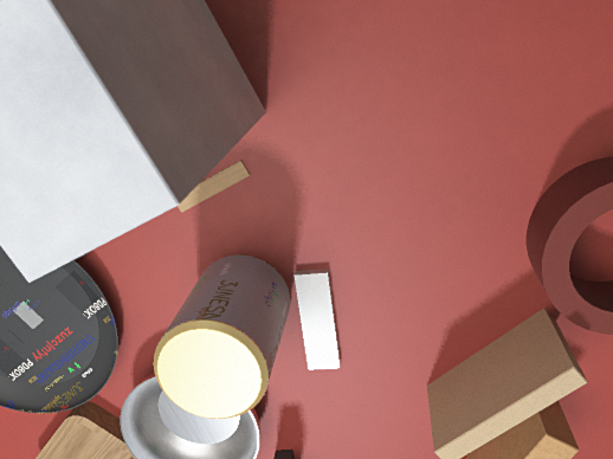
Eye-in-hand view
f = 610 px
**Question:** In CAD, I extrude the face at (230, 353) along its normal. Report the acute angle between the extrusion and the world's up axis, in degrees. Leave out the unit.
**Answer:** 0

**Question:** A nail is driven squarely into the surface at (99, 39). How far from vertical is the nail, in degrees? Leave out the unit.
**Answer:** 90

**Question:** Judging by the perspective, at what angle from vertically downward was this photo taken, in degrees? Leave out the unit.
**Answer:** 22

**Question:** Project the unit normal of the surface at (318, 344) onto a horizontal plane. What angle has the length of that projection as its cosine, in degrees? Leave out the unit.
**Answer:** 90

